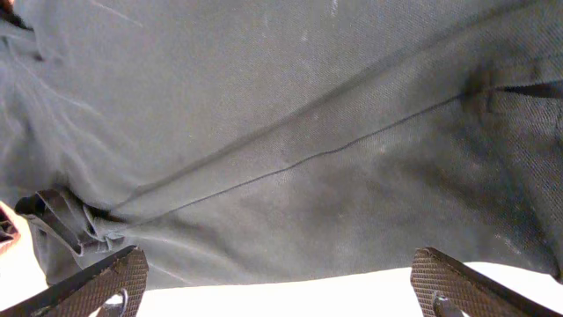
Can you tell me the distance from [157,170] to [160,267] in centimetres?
12.6

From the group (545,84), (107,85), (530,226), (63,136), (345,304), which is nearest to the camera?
(545,84)

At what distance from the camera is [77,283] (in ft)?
0.215

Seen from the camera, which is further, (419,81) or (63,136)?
(63,136)

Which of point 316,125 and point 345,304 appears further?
point 345,304

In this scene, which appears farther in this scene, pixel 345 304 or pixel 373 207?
pixel 345 304

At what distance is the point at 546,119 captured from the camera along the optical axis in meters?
0.127

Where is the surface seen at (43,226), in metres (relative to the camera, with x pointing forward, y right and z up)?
(0.330, -0.275, -0.081)

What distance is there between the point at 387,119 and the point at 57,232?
367 mm

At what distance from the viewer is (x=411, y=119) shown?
5.95 inches

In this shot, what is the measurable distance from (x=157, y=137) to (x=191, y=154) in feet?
0.120

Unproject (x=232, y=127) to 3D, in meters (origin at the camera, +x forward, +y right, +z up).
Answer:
(0.205, -0.033, 0.022)

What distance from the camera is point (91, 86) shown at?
25.9cm

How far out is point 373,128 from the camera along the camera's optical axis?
0.529 ft

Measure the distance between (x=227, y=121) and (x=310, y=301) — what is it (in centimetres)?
15.9

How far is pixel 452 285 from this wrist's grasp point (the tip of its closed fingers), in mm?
50

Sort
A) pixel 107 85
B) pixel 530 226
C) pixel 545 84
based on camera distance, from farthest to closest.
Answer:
pixel 107 85
pixel 530 226
pixel 545 84

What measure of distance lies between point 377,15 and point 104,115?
24.8cm

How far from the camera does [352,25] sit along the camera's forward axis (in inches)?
5.82

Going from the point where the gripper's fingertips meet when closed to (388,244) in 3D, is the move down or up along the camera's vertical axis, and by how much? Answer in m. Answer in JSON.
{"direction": "down", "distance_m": 0.021}

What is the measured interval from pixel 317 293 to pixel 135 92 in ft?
0.722

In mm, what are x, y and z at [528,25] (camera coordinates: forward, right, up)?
(119, 105, 55)

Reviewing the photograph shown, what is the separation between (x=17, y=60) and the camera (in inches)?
11.65

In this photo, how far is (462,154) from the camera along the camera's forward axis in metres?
0.146

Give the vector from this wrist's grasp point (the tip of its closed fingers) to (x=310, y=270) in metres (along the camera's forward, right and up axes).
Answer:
(0.126, 0.024, -0.053)

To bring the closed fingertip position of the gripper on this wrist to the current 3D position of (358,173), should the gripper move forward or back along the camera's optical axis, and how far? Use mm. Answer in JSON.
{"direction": "forward", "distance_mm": 80}

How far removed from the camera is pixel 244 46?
178 mm
